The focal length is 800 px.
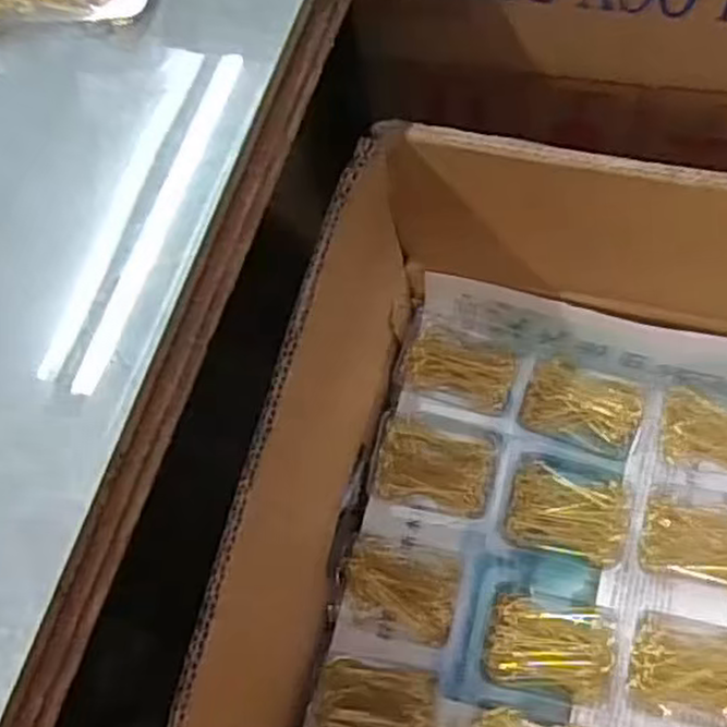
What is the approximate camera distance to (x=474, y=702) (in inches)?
18.63

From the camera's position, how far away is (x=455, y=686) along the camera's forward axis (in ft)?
1.553

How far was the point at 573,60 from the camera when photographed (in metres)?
0.433

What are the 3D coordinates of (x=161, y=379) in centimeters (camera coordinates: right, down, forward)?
(-6.6, 0.6, 27.7)

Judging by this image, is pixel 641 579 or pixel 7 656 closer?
pixel 7 656

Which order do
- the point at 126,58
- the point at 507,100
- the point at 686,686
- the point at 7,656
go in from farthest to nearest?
the point at 507,100 > the point at 686,686 > the point at 126,58 > the point at 7,656

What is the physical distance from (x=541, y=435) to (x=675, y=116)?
0.209m

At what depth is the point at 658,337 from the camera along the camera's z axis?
49.8cm

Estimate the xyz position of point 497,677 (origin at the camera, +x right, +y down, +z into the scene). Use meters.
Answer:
(0.079, 0.184, 0.460)

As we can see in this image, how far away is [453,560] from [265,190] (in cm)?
28.5

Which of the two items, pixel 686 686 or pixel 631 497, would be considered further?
pixel 631 497

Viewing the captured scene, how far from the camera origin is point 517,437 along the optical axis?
1.653 feet

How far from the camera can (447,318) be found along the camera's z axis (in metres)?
0.546

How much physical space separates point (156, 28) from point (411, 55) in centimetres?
19.3

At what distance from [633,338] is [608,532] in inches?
4.89

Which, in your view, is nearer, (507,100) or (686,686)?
(686,686)

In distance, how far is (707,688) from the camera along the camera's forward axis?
436 mm

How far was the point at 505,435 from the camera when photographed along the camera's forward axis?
0.496 metres

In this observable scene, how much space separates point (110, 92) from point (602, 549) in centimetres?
36.6

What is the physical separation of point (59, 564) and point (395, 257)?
285 millimetres

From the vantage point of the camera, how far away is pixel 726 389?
19.60 inches

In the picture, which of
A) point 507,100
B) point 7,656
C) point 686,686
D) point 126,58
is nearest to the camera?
point 7,656

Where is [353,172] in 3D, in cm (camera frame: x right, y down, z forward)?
(-0.3, -8.4, 35.8)
